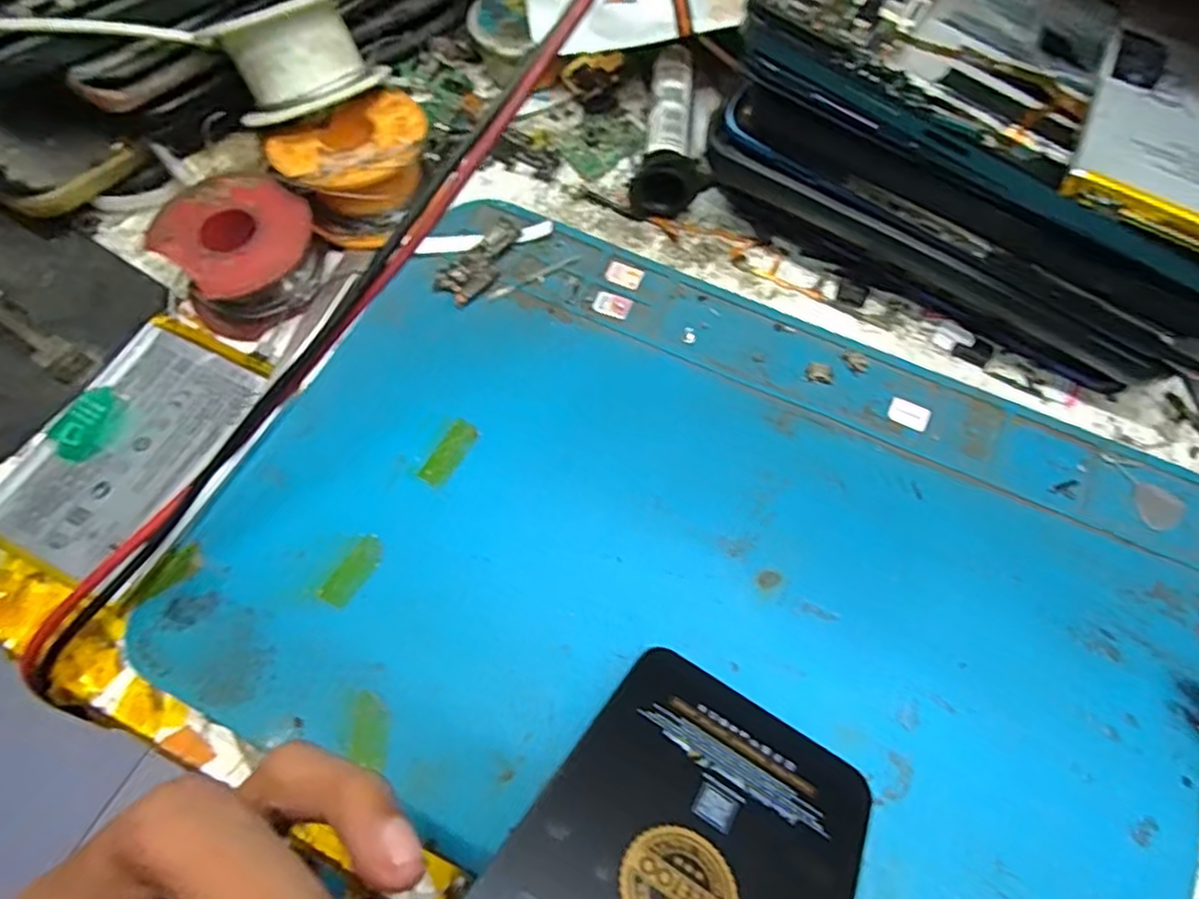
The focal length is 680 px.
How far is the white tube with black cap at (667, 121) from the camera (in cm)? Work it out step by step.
Edges: (686, 46), (651, 217)
True size ≈ 6.8 cm
Size in pixels = √((686 − 651)² + (217 − 46)²) = 175 px
Distance from the camera = focal length × true size / size in pixels = 680 × 6.8 / 175 = 26.4 cm
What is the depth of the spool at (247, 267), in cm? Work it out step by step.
Edges: (193, 186), (294, 317)
True size ≈ 5.8 cm
Size in pixels = √((294 − 193)² + (317 − 186)²) = 165 px
Distance from the camera = focal length × true size / size in pixels = 680 × 5.8 / 165 = 23.9 cm
